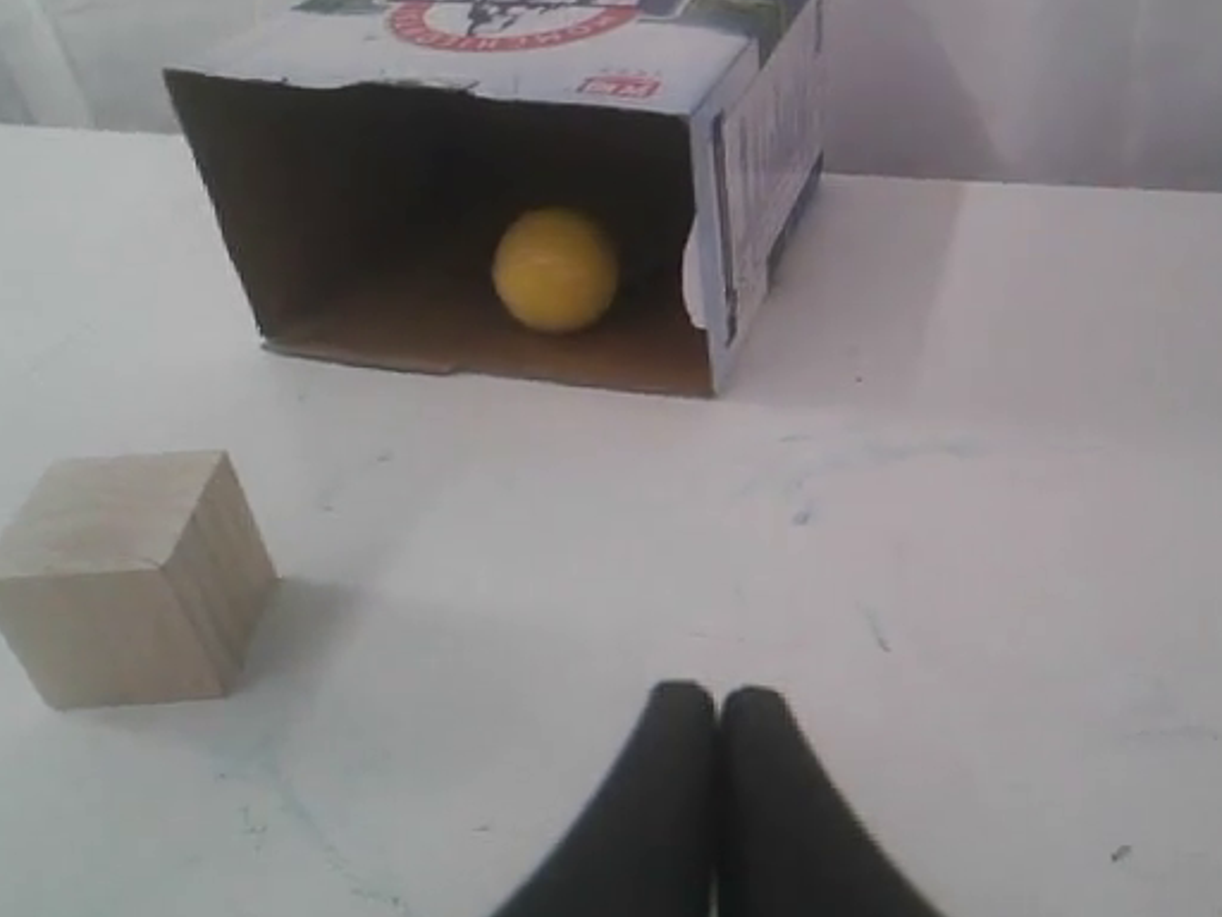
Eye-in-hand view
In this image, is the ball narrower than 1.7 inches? no
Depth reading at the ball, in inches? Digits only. 22.1
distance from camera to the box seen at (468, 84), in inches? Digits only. 18.9
